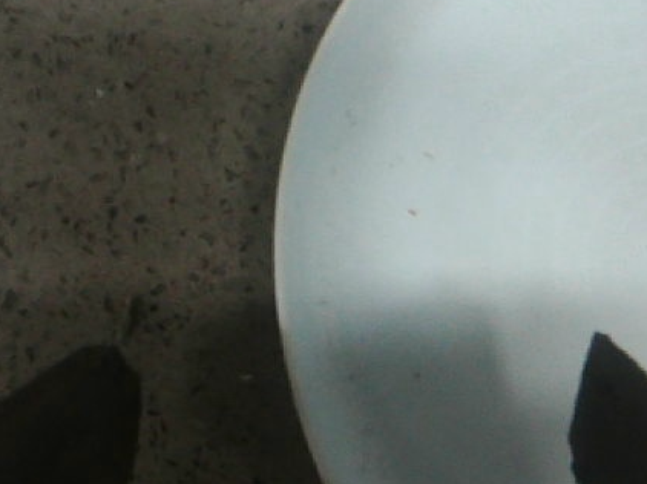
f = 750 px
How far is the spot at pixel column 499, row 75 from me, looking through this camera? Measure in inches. 6.6 in.
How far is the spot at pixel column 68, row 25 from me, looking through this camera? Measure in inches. 6.1 in.
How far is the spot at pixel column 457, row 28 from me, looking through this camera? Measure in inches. 6.4 in.
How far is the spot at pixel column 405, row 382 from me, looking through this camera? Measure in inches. 6.0 in.
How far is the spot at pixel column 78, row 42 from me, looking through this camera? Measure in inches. 6.1 in.
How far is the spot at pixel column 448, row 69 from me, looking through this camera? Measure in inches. 6.5 in.
